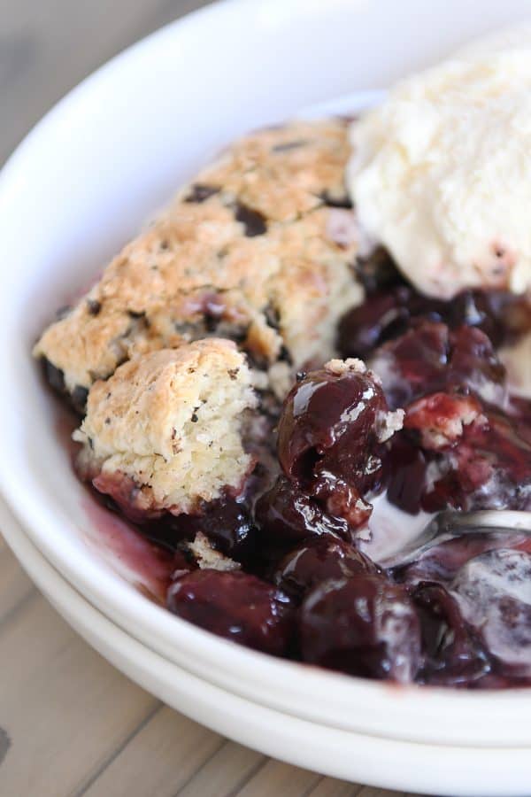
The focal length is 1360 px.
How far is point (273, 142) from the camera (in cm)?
29.8
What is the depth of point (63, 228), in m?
0.290
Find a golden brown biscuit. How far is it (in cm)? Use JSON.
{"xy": [228, 264], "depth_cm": 26.8}
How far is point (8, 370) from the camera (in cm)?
25.9
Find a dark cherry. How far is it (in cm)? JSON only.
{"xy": [334, 440], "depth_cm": 23.4}
